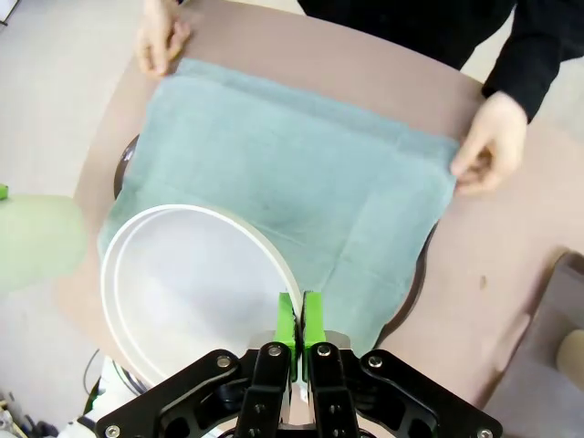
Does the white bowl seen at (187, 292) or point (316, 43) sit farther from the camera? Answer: point (316, 43)
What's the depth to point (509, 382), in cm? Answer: 34.7 centimetres
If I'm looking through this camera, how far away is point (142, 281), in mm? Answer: 171 millimetres
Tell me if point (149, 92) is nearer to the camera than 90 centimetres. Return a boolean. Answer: true
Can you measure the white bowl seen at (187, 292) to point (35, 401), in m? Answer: 2.501 metres
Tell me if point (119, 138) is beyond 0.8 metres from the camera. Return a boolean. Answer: false
